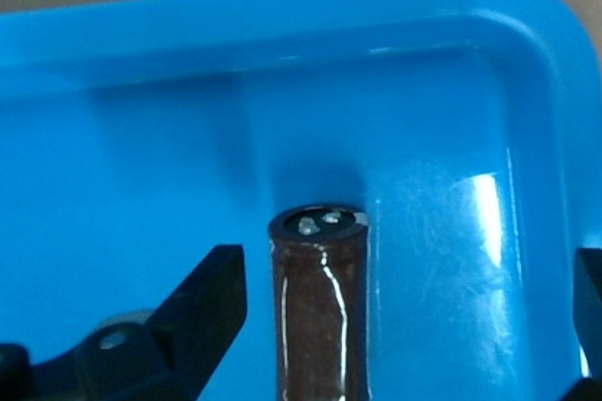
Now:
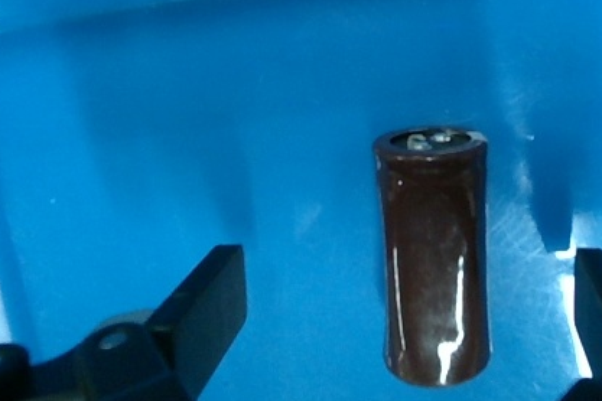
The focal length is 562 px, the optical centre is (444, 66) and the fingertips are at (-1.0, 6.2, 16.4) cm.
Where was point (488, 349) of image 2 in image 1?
[367, 398]
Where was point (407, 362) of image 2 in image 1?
out of view
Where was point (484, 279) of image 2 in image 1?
[362, 342]
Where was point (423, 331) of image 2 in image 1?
[306, 389]
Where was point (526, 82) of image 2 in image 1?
[415, 162]
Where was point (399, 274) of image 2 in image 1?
[286, 340]
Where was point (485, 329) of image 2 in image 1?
[364, 385]
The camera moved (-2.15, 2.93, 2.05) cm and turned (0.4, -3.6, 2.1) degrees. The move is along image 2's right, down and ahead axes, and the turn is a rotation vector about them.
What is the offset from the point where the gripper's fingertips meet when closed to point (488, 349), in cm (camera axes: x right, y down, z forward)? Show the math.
Same point in image 1: (367, 398)
Lens distortion: small
With the camera's turn undone = (367, 398) rotated by (-0.4, 3.6, -2.1) degrees = (415, 403)
Parallax in x = 415 - 488 = -73 px
Pixels from centre = 415 - 444 = -29 px
Depth = (focal length × move right - pixels from centre × move ahead) / parallax = (562 × (-2.15) - (-29) × 2.05) / (-73) = (-1208.3 - (-59.45)) / (-73) = -1148.85 / (-73) = 15.7 cm
Right of the camera = (x - centre x) × depth / focal length = (488 - 444) × 15.7 / 562 = 1.2 cm
Down from the camera = (y - centre y) × depth / focal length = (349 - 66) × 15.7 / 562 = 7.9 cm
From the fingertips = (right, down, depth) - fingertips = (1.2, 7.9, 15.7) - (-1.0, 6.2, 16.4) = (2.2, 1.7, -0.7) cm
If I closed now, would that point be between the fingertips? maybe
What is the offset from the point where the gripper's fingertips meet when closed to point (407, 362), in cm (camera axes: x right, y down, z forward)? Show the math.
Same point in image 1: out of view, so can't triangulate
Depth by eye ≈ 14.7 cm
Right of the camera = (x - centre x) × depth / focal length = (407 - 444) × 14.7 / 562 = -1.0 cm
Down from the camera = (y - centre y) × depth / focal length = (362 - 66) × 14.7 / 562 = 7.7 cm
From the fingertips = (right, down, depth) - fingertips = (-1.0, 7.7, 14.7) - (-1.0, 6.2, 16.4) = (0.0, 1.5, -1.7) cm
If I closed now, would that point be between the fingertips? maybe
